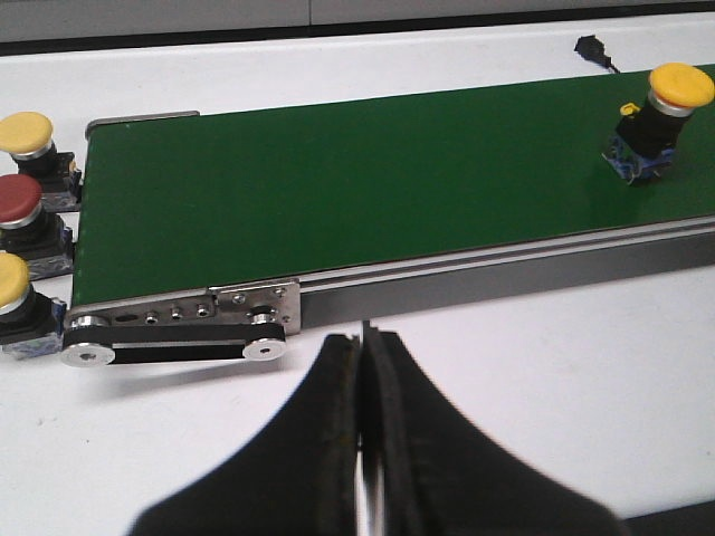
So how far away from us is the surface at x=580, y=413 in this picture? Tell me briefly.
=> About 35.9cm from the camera.
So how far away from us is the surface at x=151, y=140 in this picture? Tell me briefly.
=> About 38.7cm from the camera.
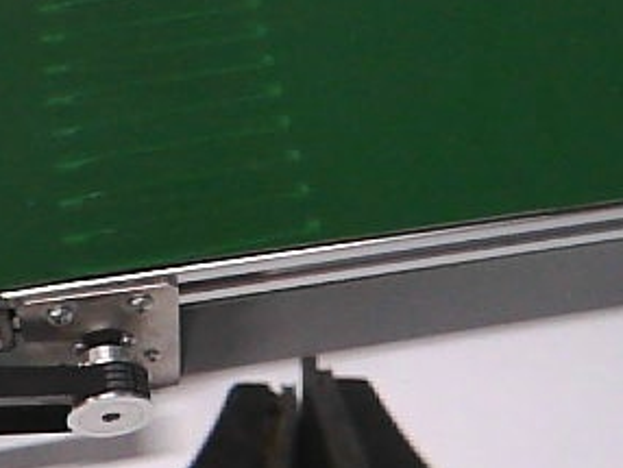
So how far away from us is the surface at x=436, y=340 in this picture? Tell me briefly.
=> About 40.2cm from the camera.
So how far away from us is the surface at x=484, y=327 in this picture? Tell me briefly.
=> About 40.6cm from the camera.
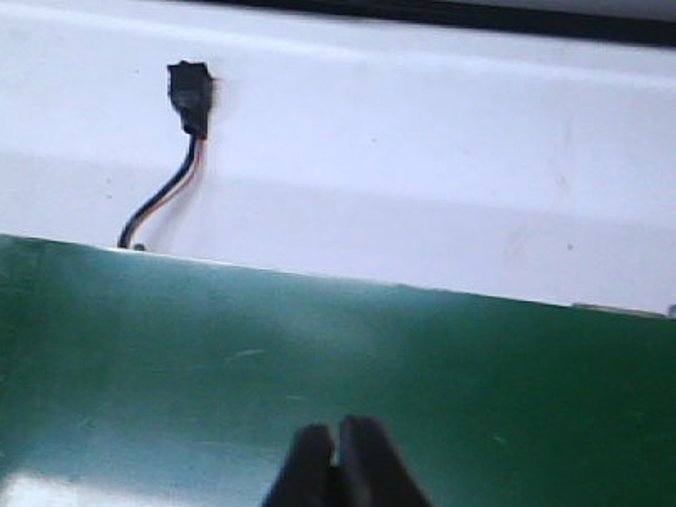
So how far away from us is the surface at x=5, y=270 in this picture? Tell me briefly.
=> About 32.4cm from the camera.
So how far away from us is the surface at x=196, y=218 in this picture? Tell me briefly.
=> About 40.3cm from the camera.
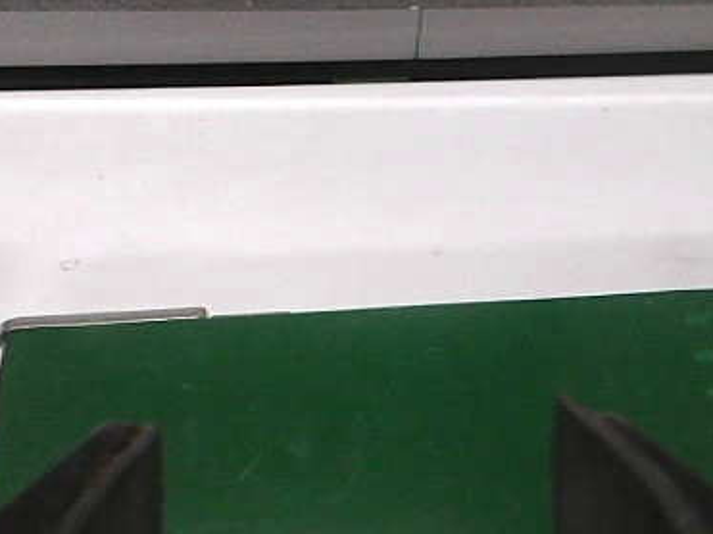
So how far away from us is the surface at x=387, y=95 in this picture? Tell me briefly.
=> About 52.1cm from the camera.
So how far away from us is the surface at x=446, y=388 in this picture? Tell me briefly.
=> About 35.0cm from the camera.
